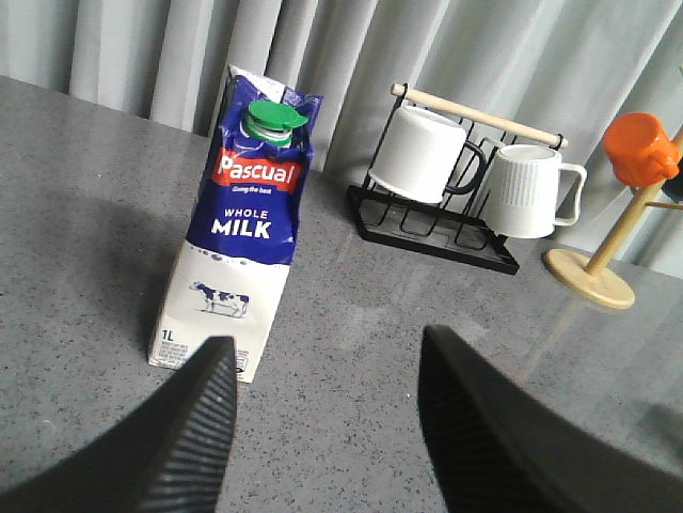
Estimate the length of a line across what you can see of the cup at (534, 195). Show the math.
Physical size ≈ 11.3 cm
Endpoints: (529, 238), (540, 146)
Apparent size = sqrt((540 - 529)^2 + (238 - 146)^2) = 93 px
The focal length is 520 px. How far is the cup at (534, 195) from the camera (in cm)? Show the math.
Depth = focal length * physical size / apparent size = 520 * 11.3 / 93 = 63.2 cm
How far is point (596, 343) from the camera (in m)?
0.622
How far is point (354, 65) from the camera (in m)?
0.750
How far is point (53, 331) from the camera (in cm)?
36.1
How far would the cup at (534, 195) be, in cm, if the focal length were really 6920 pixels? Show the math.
Depth = focal length * physical size / apparent size = 6920 * 11.3 / 93 = 840.8 cm
